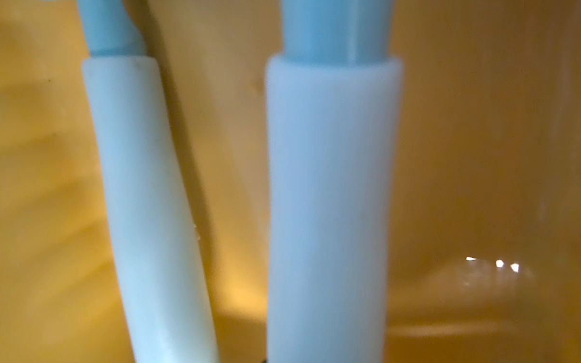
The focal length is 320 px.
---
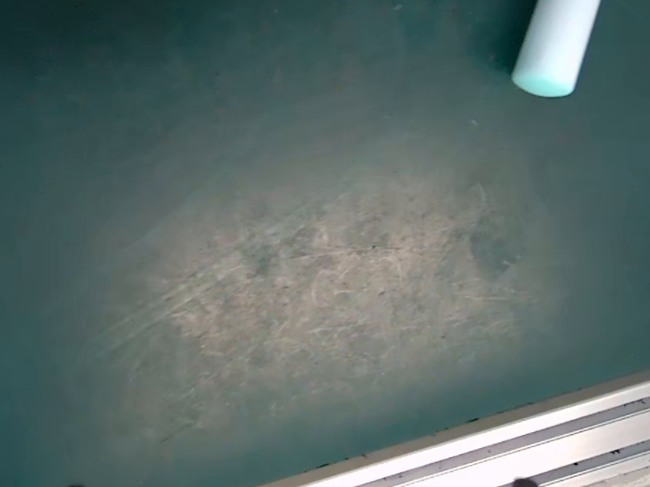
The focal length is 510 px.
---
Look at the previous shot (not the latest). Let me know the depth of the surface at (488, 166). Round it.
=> 3 in
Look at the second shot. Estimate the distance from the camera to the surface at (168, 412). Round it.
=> 11 in
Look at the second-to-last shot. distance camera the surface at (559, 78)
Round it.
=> 2 in
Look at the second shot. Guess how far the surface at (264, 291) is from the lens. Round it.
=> 10 in
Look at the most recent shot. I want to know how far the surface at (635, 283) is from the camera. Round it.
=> 12 in
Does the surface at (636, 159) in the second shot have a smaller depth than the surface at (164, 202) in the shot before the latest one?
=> no
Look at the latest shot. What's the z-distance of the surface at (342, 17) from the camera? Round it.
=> 9 in
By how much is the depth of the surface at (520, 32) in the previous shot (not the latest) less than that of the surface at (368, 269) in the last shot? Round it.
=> 8 in
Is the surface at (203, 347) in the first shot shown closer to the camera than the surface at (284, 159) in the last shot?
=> yes
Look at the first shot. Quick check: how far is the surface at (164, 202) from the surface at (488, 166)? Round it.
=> 3 in
